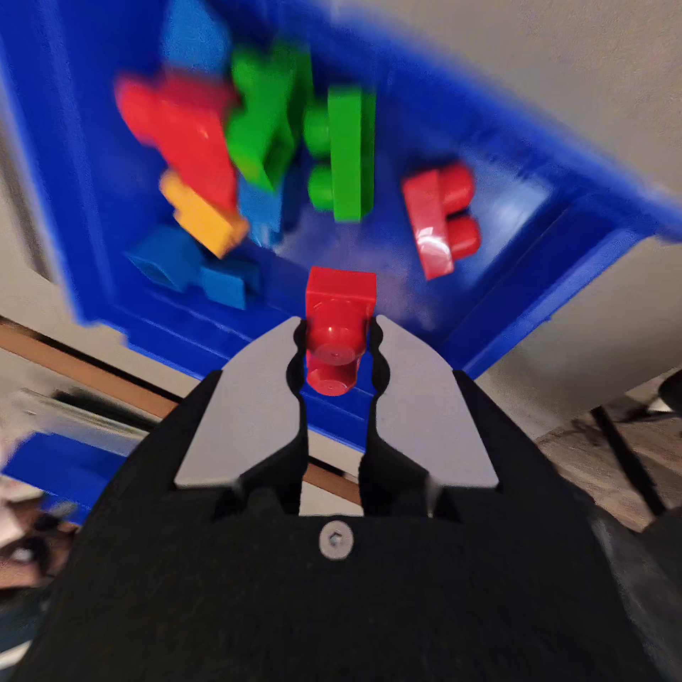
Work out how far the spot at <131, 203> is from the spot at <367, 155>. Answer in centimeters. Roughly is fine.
16 centimeters
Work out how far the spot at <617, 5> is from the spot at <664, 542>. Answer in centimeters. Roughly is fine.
29 centimeters
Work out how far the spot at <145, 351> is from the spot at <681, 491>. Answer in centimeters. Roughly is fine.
212 centimeters
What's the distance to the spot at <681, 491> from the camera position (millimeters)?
1300 millimeters
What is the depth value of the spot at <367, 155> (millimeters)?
181 millimeters
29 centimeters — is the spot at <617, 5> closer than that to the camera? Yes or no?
yes
